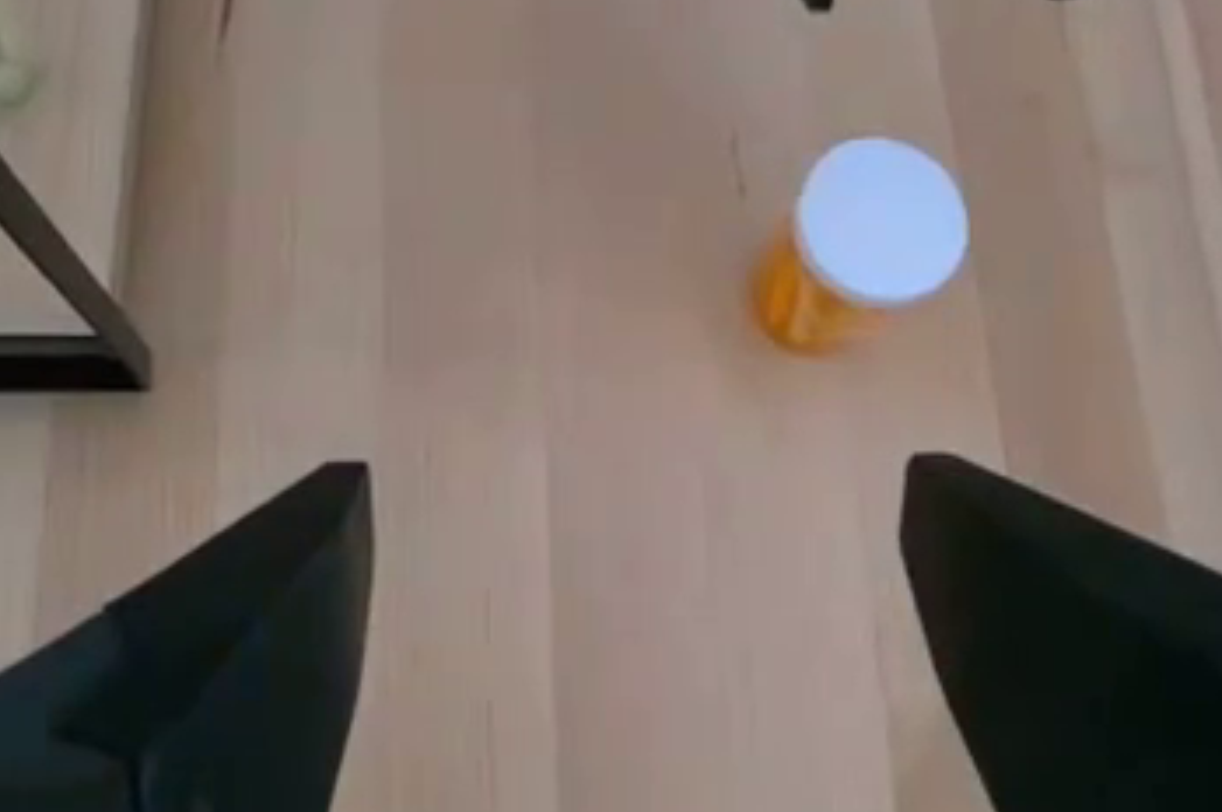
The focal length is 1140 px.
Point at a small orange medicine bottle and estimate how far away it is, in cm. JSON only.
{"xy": [866, 253], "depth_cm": 29.3}
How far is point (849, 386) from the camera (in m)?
0.351
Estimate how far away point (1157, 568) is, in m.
0.081
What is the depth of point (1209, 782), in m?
0.068
